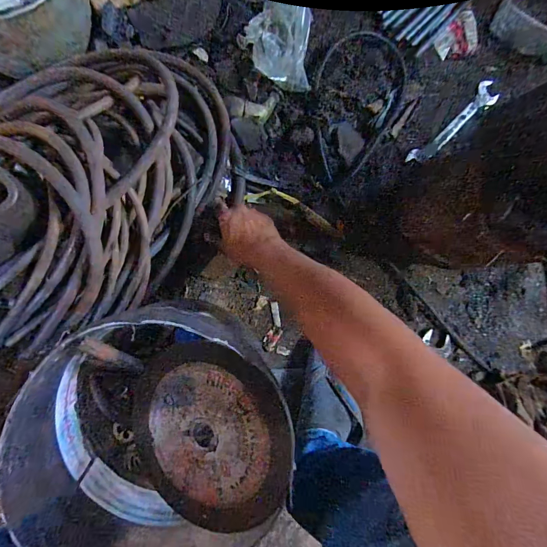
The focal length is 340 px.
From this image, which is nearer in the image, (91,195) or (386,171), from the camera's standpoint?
(91,195)

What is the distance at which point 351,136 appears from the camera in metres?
0.606

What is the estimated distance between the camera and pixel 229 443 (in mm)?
347

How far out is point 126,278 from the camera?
492 mm

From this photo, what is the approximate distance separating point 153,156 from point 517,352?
0.716 meters

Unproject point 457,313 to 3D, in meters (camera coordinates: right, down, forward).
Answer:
(0.336, 0.073, 0.621)

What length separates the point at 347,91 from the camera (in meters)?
0.618

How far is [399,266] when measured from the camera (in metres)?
0.615

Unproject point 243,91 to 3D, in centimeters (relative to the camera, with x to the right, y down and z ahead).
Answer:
(-5.2, -31.5, 58.8)

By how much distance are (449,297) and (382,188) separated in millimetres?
235

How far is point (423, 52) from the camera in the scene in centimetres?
64.2

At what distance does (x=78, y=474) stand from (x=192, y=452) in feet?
0.408

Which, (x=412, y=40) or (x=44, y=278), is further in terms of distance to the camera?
(x=412, y=40)

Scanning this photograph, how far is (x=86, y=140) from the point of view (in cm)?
40.0

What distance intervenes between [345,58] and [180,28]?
0.296 metres

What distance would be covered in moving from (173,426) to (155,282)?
0.227 m

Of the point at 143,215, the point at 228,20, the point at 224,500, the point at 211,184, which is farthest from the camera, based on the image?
the point at 228,20

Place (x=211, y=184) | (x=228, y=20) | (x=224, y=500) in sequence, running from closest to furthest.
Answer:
(x=224, y=500)
(x=211, y=184)
(x=228, y=20)

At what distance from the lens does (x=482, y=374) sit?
62.1 centimetres

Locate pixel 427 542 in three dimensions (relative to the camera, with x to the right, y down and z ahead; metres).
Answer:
(0.076, 0.133, 0.169)

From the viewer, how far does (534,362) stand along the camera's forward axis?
639mm

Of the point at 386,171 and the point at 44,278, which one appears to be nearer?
the point at 44,278

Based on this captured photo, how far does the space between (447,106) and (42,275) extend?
2.407 ft
